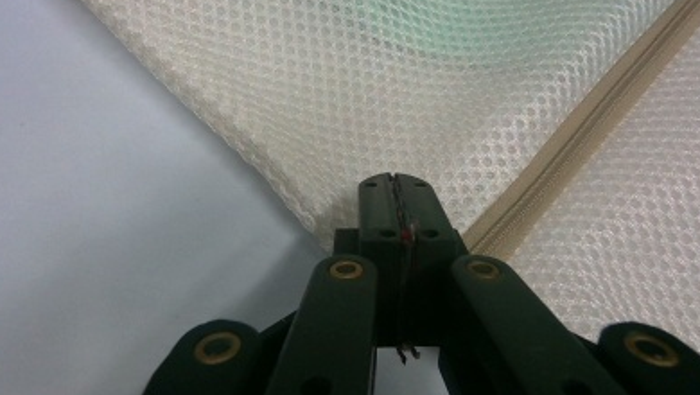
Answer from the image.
Q: distance camera the spot at pixel (584, 76)
A: 12.9 centimeters
Q: Roughly how far is the spot at pixel (584, 76) from the spot at pixel (480, 88) in the actual scene?
A: 3.5 centimeters
Q: which of the spot at pixel (325, 194) and the spot at pixel (472, 38) does the camera see from farther away
A: The spot at pixel (472, 38)
Q: how far away is the spot at pixel (133, 263) from the camera in this shot
A: 10.2 centimeters
Q: What's the z-distance of the spot at pixel (620, 130) from the camera?
A: 13.2 centimeters
Q: Looking at this photo, what's the depth of the spot at pixel (0, 316)?
A: 9.5 centimeters
Q: Give the 3D distance separating the spot at pixel (0, 316) and the spot at pixel (133, 263).
A: 3.1 centimeters
